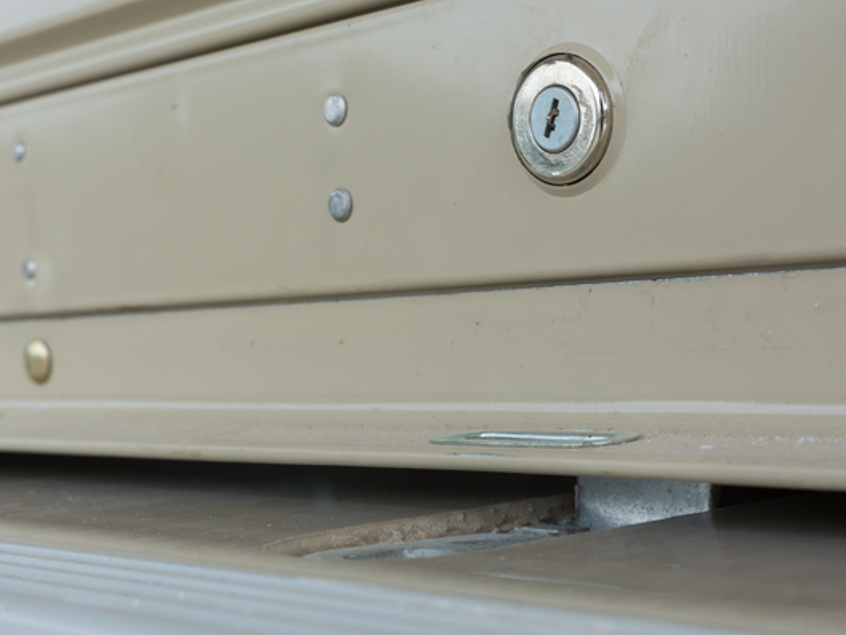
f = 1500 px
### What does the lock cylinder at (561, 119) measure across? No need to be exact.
3 centimetres

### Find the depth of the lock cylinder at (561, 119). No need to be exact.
32 centimetres

